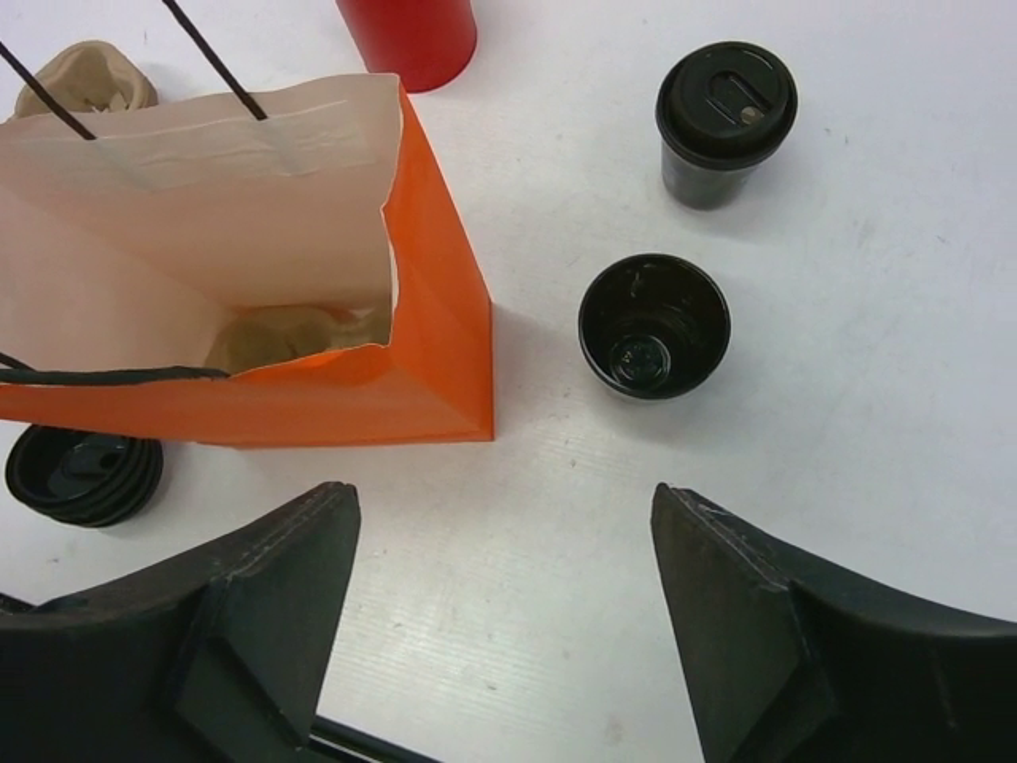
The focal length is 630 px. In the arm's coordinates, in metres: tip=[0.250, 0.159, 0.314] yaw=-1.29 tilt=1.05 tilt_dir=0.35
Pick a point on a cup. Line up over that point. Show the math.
Cup: pixel (655, 318)
Where the gripper would land: (552, 480)
Gap right in the picture ~ 0.076 m
Gap up in the picture ~ 0.112 m
Picture right, in the arm's axes = (cos(yaw), sin(yaw)) = (cos(-1.29), sin(-1.29)) = (0.277, -0.961)
Picture up, in the arm's axes = (-sin(yaw), cos(yaw)) = (0.961, 0.277)
Move = gap right * picture right + gap up * picture up = 0.076 * (0.277, -0.961) + 0.112 * (0.961, 0.277) = (0.129, -0.042) m
New position = tip + move = (0.250, 0.159) + (0.129, -0.042) = (0.379, 0.117) m
Distance to move = sqrt(0.129**2 + (-0.042)**2) = 0.136 m
Lined up before the move (within 0.02 m)? 0.136 >= 0.02, so no
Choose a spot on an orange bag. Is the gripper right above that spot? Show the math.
Orange bag: pixel (202, 213)
Where the gripper would land: (552, 480)
Gap right in the picture ~ -0.172 m
Gap up in the picture ~ 0.134 m
Picture right, in the arm's axes = (cos(yaw), sin(yaw)) = (cos(-1.29), sin(-1.29)) = (0.277, -0.961)
Picture up, in the arm's axes = (-sin(yaw), cos(yaw)) = (0.961, 0.277)
Move = gap right * picture right + gap up * picture up = -0.172 * (0.277, -0.961) + 0.134 * (0.961, 0.277) = (0.081, 0.202) m
New position = tip + move = (0.250, 0.159) + (0.081, 0.202) = (0.331, 0.361) m
Distance to move = sqrt(0.081**2 + 0.202**2) = 0.218 m
Lined up (within 0.02 m)? 0.218 >= 0.02, so no
